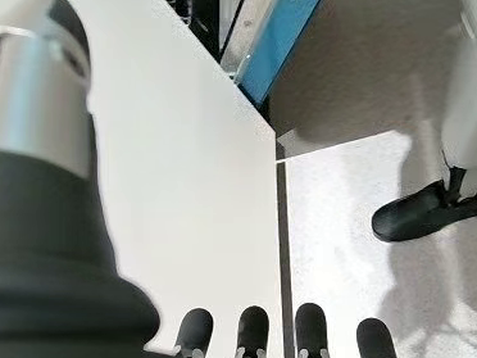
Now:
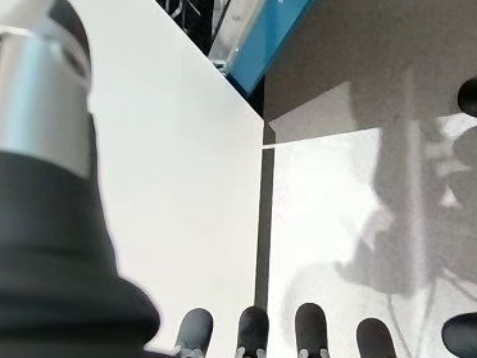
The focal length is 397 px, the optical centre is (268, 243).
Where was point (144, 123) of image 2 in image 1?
[161, 124]
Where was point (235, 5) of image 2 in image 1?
[244, 10]
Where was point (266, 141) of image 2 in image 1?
[278, 155]
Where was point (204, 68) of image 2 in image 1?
[215, 77]
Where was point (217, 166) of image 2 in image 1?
[233, 173]
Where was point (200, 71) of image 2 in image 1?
[211, 79]
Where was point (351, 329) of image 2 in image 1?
hidden
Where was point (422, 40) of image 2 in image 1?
[424, 44]
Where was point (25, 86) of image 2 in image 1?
on the gripper
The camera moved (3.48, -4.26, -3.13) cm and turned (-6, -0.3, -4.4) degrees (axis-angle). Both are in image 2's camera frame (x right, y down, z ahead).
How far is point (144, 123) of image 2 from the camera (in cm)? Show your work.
In image 1: (161, 124)
Lens distortion: small
Without the rotation = (161, 124) rotated by (6, 0.3, 4.4) degrees = (171, 69)
Parallax in y = 69 - 123 = -54 px
Pixels from centre = 69 - 243 = -174 px
Depth = (focal length · move down - pixels from centre · move ahead) / parallax = (397 · (-4.26) - (-174) · (-3.13)) / (-54) = (-1691.22 - 544.62) / (-54) = -2235.84 / (-54) = 41.4 cm
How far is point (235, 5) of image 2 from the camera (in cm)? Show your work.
In image 1: (244, 10)
Lens distortion: too large to triangulate
Depth ≈ 46.3 cm
